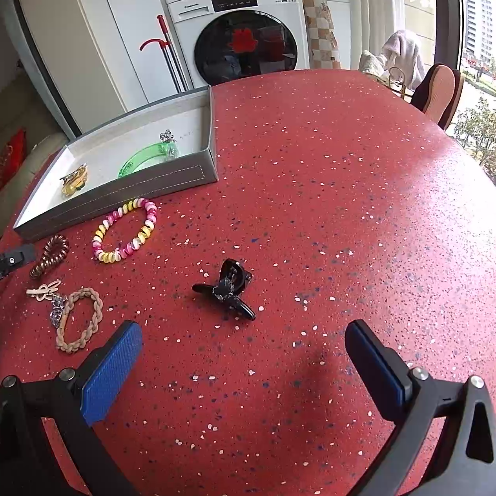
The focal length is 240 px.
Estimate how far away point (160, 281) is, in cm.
16.9
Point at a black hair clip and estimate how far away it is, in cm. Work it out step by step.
Location: (234, 277)
Edge pixels: (223, 303), (241, 266)
Size in the image = sqrt((241 - 223)**2 + (303 - 266)**2) = 41 px
True size ~ 2.4 cm
Depth = focal length * true size / size in the image = 240 * 2.4 / 41 = 14.0 cm
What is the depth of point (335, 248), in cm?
15.7
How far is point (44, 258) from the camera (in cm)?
20.1
